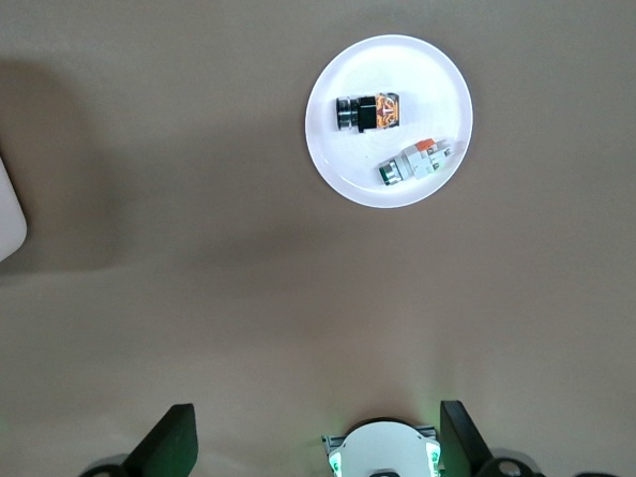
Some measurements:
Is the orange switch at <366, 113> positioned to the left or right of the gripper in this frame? Right.
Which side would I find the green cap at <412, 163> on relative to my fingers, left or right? Right.
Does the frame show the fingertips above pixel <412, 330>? No.
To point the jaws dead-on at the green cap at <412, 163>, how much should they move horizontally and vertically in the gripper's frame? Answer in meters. Right 0.088 meters, up 0.130 meters.
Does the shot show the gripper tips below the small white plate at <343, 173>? Yes.
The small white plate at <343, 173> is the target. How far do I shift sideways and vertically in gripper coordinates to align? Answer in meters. Right 0.012 meters, up 0.122 meters.
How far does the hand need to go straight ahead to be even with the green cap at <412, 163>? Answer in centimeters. 30.9 centimeters.
